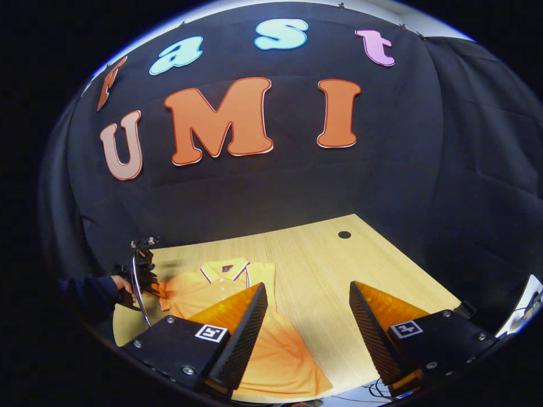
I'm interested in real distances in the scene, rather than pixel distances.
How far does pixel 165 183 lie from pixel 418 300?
3.070 feet

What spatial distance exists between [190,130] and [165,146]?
0.380ft

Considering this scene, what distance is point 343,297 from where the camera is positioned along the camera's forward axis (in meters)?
0.400

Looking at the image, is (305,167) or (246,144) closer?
(246,144)

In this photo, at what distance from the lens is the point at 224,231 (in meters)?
0.756

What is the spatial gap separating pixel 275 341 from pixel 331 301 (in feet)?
0.631

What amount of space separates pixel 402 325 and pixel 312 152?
0.644 m

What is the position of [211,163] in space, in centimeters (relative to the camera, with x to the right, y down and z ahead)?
(-21.3, -15.6, 59.6)

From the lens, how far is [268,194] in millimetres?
697

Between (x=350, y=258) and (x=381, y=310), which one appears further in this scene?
(x=350, y=258)

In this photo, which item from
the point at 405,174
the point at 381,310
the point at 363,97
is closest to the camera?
the point at 381,310

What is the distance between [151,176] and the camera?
581 mm

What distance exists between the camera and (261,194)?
0.693 m

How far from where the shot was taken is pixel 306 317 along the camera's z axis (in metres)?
0.363

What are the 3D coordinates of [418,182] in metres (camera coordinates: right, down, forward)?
(0.620, -0.111, 0.586)

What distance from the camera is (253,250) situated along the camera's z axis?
2.231 feet

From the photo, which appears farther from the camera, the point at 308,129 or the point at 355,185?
the point at 355,185

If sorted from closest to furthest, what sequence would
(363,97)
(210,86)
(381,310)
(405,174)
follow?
(381,310), (210,86), (363,97), (405,174)

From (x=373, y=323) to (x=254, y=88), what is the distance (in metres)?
0.649

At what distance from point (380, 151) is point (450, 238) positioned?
0.573m

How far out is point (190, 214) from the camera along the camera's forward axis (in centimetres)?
68.9

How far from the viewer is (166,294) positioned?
46.5cm

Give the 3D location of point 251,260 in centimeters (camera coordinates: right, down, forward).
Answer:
(-7.7, 23.0, 62.3)
